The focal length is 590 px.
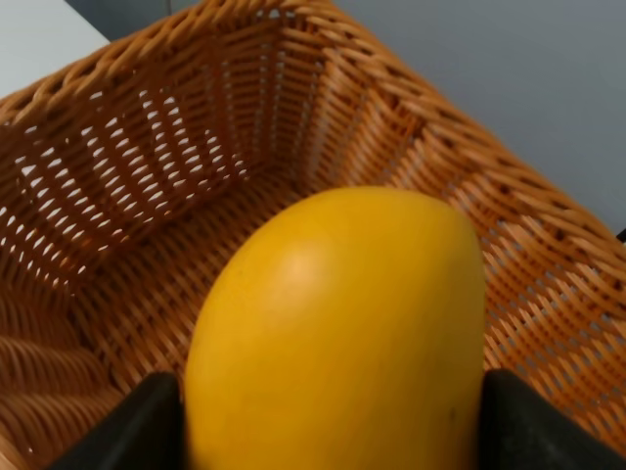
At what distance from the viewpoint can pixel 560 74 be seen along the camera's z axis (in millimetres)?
438

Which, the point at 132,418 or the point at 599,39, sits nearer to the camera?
the point at 132,418

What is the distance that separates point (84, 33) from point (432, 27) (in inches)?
11.01

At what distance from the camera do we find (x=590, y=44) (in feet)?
1.339

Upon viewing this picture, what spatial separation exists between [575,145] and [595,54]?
0.077 m

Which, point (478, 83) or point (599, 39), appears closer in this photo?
point (599, 39)

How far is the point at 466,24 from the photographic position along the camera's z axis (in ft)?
1.548

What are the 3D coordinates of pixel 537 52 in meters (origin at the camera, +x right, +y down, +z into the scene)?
(0.168, -0.138, 0.441)

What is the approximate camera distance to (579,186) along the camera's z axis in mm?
482

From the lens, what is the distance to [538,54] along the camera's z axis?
44.1cm

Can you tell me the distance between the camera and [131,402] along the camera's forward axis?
0.379ft

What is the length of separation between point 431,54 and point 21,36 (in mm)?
329

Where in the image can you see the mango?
[333,323]

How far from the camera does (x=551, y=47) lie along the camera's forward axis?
0.430 m

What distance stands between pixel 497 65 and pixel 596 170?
0.370 ft

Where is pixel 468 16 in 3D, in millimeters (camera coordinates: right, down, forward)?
(123, -174, 466)

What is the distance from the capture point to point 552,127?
469mm

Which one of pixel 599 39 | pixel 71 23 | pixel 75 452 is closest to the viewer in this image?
pixel 75 452
